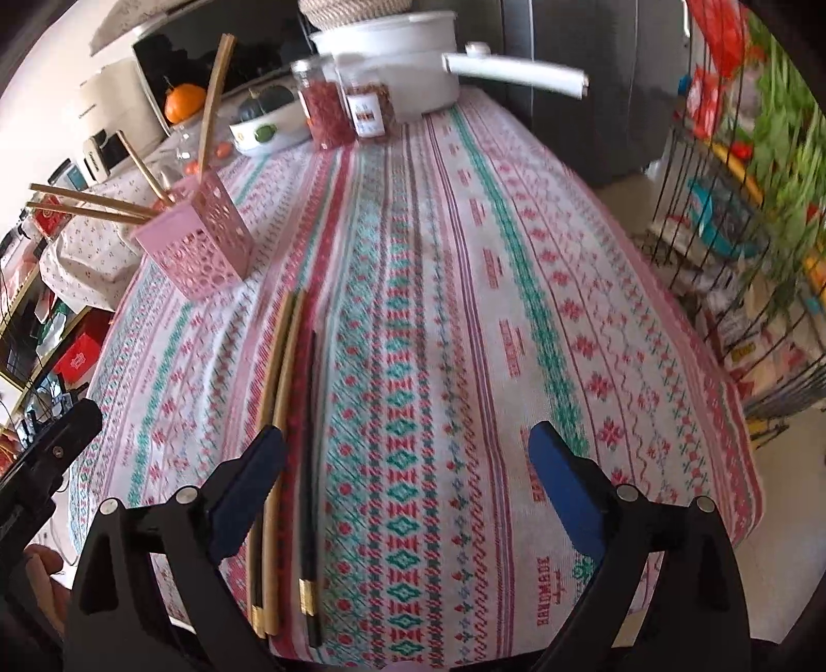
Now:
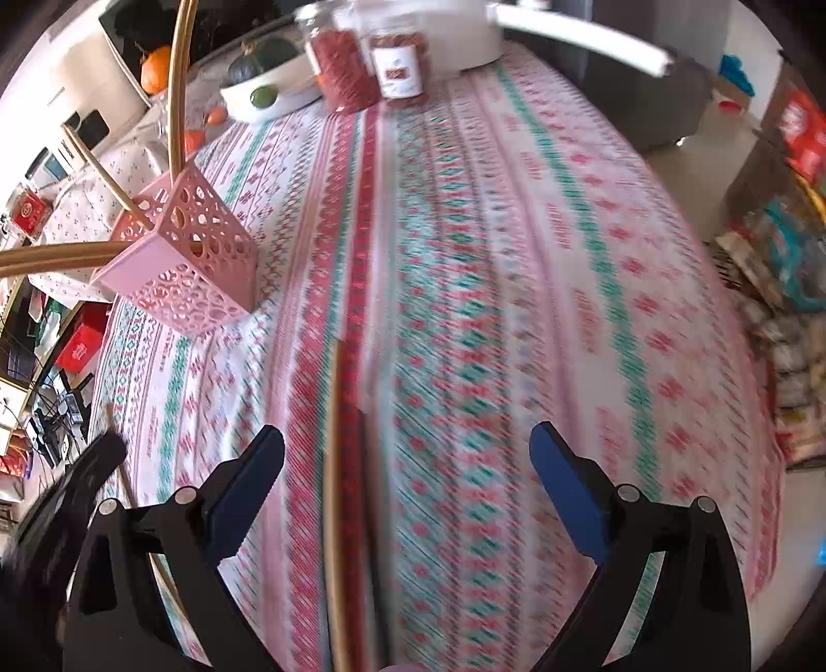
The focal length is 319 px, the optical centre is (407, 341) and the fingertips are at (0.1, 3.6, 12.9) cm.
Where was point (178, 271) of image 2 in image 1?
[196, 235]
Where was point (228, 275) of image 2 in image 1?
[230, 250]
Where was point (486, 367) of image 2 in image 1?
[408, 298]
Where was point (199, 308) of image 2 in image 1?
[205, 272]
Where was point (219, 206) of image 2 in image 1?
[228, 205]
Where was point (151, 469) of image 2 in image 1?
[142, 402]
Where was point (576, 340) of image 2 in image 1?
[483, 280]
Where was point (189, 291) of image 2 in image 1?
[201, 254]
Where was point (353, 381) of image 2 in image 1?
[311, 314]
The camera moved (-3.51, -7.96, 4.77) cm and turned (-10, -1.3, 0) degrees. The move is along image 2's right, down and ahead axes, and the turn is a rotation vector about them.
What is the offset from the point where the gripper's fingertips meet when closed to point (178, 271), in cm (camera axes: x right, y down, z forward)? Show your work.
Same point in image 1: (196, 235)
Lens distortion: too large to triangulate
Depth by eye ≈ 14.3 cm
Right of the camera ≈ -13.0 cm
Down from the camera ≈ -4.0 cm
Offset = (right, down, depth) − fingertips = (-13.0, -4.0, 14.3) − (0.1, 3.6, 12.9) = (-13.1, -7.6, 1.4) cm
Between the fingers? no
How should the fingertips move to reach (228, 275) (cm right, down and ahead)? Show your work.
Same point in image 1: (230, 250)
Lens distortion: too large to triangulate
Depth by eye ≈ 18.0 cm
Right of the camera ≈ -11.6 cm
Down from the camera ≈ -4.3 cm
Offset = (right, down, depth) − fingertips = (-11.6, -4.3, 18.0) − (0.1, 3.6, 12.9) = (-11.7, -7.9, 5.1) cm
Between the fingers? no
